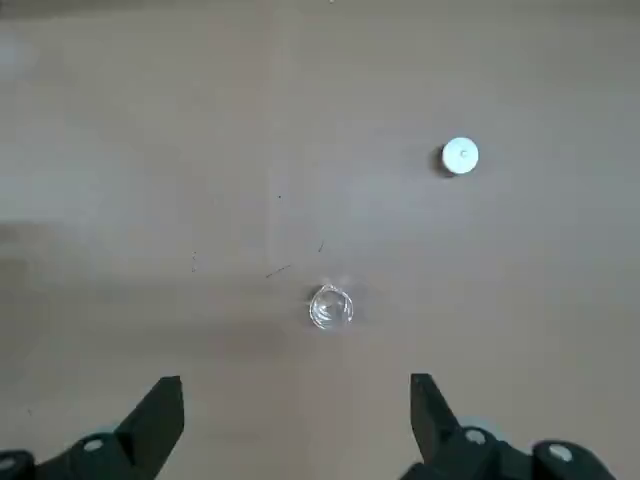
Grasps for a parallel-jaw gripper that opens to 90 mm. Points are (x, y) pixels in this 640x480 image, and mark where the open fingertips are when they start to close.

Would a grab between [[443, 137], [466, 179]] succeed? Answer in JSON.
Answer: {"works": true}

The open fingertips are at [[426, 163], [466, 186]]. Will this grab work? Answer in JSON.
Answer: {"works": false, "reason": "slips"}

